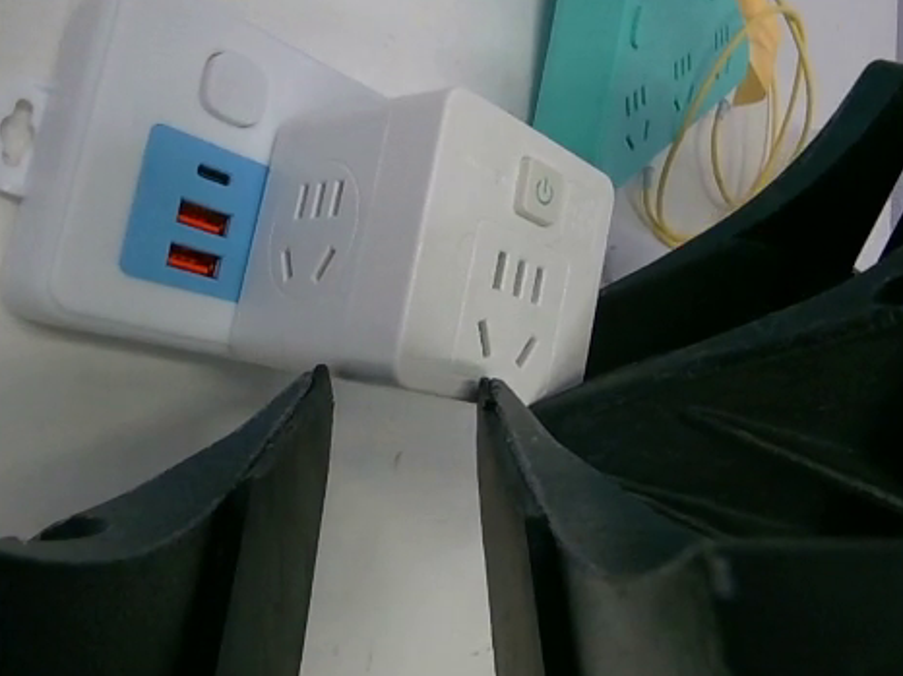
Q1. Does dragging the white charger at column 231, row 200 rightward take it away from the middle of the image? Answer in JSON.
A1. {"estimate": "no"}

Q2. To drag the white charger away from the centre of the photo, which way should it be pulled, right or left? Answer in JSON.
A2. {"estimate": "left"}

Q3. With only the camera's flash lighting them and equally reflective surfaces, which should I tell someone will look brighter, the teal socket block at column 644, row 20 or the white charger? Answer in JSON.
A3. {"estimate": "the white charger"}

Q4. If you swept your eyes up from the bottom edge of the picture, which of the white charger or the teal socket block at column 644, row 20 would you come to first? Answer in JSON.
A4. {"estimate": "the white charger"}

